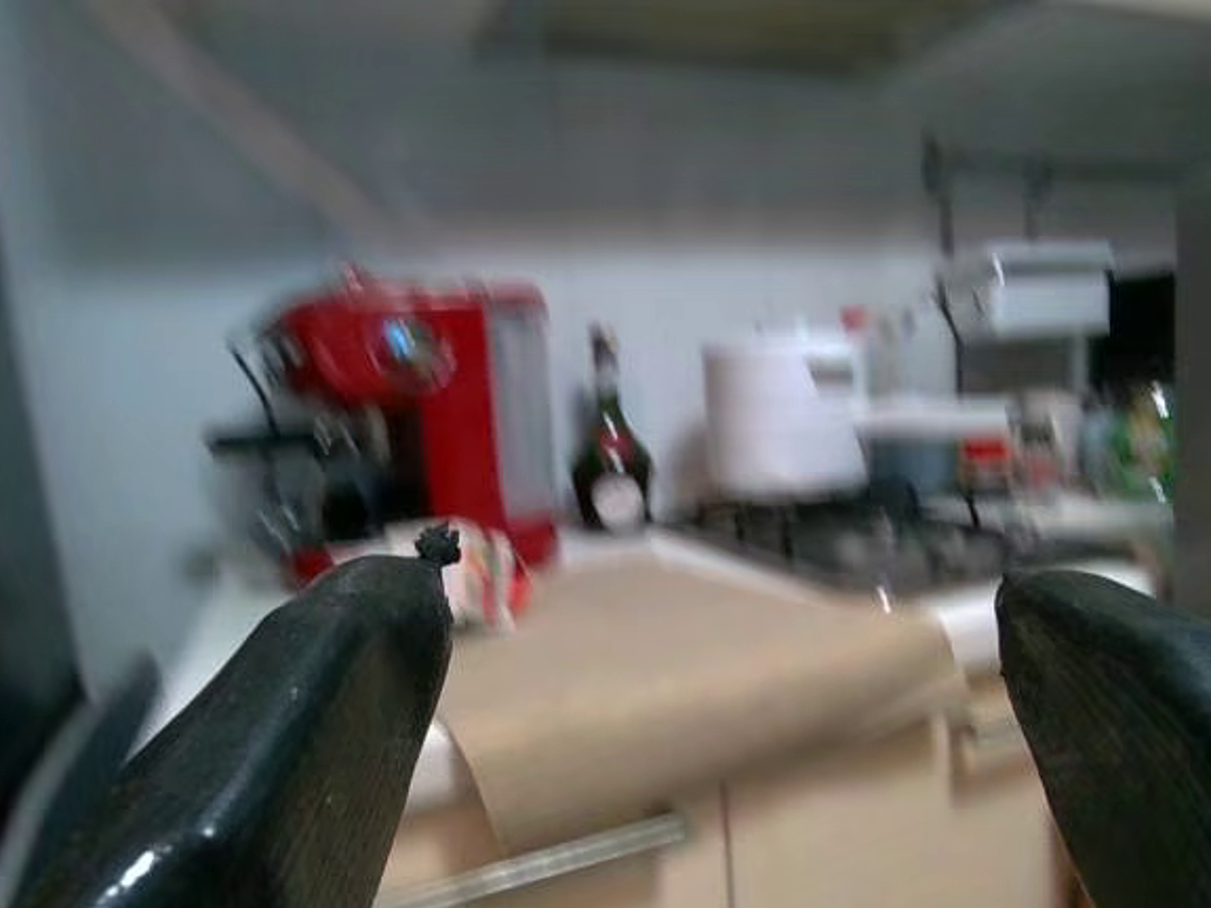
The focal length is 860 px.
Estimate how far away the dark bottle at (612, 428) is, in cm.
98.7
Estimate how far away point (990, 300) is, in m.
1.153
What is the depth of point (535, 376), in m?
0.855
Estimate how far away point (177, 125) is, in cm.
87.3
